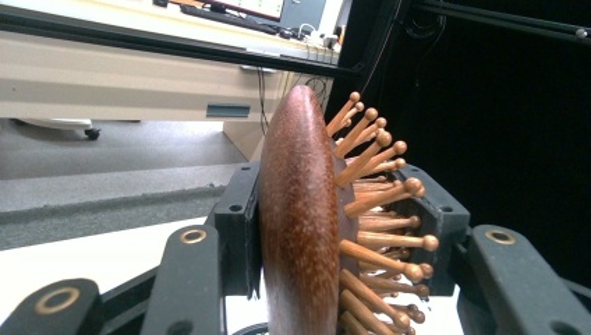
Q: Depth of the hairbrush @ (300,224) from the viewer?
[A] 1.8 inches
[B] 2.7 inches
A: B
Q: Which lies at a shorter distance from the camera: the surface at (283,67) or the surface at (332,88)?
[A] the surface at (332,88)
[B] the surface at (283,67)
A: B
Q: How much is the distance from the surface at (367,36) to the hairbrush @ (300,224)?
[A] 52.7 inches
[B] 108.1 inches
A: A
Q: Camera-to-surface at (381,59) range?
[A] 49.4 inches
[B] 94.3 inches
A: A
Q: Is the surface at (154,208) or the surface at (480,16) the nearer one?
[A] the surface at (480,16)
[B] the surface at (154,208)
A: A
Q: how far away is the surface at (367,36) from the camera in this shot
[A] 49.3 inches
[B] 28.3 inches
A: A
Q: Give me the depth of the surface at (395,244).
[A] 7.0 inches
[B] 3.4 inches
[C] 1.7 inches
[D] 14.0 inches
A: B
